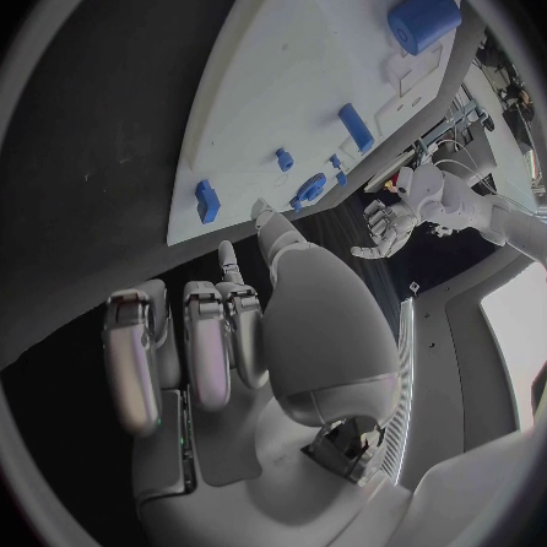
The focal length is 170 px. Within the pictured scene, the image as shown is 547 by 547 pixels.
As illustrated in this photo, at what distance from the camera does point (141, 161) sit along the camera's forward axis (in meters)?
0.082

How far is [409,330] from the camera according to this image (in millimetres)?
1880

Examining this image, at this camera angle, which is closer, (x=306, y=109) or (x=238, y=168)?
(x=306, y=109)

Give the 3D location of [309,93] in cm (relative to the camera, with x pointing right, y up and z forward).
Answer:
(2.6, 10.1, 8.8)

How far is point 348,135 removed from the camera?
0.636ft

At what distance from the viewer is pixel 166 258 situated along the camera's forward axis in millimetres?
213

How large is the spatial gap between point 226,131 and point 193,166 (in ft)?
0.097

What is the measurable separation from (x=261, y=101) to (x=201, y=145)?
0.140 feet

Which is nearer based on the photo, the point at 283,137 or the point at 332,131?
the point at 283,137

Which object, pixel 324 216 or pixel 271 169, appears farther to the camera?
pixel 324 216

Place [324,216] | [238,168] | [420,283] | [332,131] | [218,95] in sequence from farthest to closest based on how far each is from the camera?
[420,283], [324,216], [332,131], [238,168], [218,95]

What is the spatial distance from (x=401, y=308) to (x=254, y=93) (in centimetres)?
327.3

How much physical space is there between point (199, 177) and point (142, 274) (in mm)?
165

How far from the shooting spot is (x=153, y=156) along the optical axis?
0.086 metres

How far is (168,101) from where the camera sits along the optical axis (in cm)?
6.3

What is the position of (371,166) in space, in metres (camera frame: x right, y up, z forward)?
(0.315, 0.274, 0.433)

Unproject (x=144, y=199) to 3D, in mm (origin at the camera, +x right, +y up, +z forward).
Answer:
(-110, 50, 109)

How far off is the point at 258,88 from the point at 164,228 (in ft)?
0.503

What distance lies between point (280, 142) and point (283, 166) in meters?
0.017

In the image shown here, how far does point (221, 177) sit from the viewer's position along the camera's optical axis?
140 millimetres

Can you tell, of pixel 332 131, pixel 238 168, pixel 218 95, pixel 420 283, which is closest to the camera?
pixel 218 95

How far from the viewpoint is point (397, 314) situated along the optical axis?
2205 mm

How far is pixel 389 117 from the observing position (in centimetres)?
17.6
